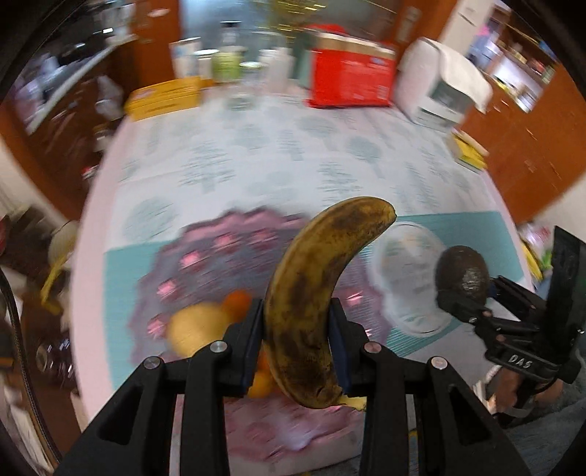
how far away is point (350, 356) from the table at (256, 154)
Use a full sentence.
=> The estimated distance from point (350, 356) to the table at (256, 154) is 38.5 cm.
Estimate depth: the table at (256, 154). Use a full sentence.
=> The z-distance from the camera to the table at (256, 154) is 38.4 cm.
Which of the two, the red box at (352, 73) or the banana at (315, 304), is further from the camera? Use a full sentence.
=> Seen from the camera, of the red box at (352, 73) and the banana at (315, 304) the further one is the red box.
